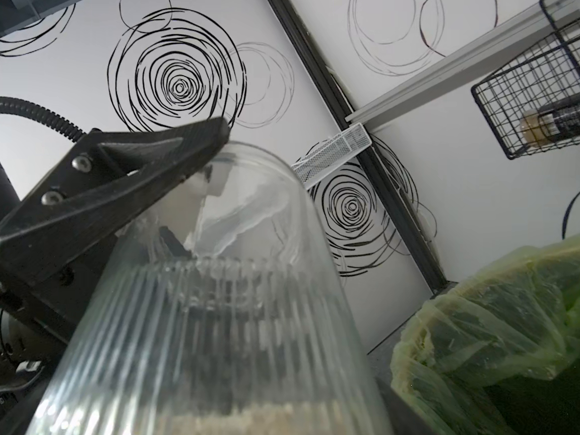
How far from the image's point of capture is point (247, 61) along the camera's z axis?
785mm

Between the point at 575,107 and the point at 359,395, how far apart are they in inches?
15.82

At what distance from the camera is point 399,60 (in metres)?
0.70

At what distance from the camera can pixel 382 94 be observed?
0.78m

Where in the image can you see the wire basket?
(522, 100)

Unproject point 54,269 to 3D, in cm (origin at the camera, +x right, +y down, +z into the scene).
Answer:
(-7.7, 1.6, 9.7)

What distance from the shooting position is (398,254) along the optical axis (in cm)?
91.4

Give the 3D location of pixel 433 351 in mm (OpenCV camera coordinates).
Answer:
(101, 92, 288)

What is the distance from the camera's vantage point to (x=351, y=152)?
2.641 ft

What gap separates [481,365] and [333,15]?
0.69m

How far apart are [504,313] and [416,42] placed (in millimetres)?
511

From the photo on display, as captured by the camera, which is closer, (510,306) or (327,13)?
(510,306)

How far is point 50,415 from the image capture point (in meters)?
0.05

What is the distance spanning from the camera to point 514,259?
32.8cm

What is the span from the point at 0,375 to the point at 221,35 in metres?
0.77

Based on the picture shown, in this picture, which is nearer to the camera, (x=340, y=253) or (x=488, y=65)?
(x=488, y=65)

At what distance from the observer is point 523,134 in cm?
41.0

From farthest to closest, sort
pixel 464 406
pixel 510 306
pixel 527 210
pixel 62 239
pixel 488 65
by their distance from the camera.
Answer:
pixel 527 210 → pixel 488 65 → pixel 510 306 → pixel 464 406 → pixel 62 239
